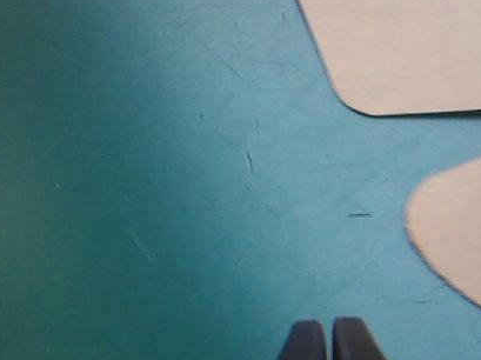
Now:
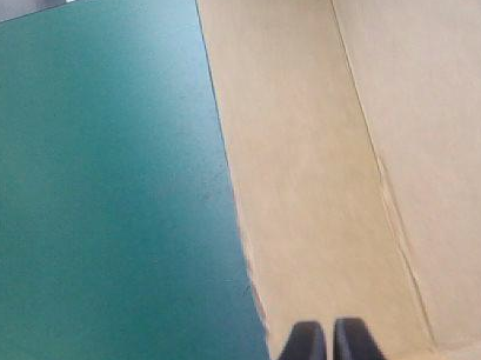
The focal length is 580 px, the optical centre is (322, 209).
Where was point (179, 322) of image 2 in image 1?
[13, 13]
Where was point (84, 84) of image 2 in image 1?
out of view
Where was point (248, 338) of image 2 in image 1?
[114, 35]
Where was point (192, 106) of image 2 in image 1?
out of view
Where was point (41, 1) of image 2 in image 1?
out of view
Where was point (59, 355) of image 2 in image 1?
out of view
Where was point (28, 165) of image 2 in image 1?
out of view
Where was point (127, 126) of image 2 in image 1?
out of view
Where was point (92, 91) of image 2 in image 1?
out of view
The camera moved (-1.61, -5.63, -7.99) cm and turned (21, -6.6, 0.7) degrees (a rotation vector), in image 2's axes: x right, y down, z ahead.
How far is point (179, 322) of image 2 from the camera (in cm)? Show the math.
Same point in image 1: (13, 13)
Lens distortion: small
With the camera's turn undone = (13, 13) rotated by (-21, 6.6, -0.7) degrees = (106, 240)
Parallax in y = 240 - 322 = -82 px
Pixels from centre = 240 - 209 = 31 px
Depth = (focal length · move down - pixels from centre · move ahead) / parallax = (580 · (-5.63) - 31 · (-7.99)) / (-82) = (-3265.4 - (-247.69)) / (-82) = -3017.71 / (-82) = 36.8 cm
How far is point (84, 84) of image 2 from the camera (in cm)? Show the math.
Same point in image 1: out of view, so can't triangulate
Depth by eye ≈ 55.9 cm
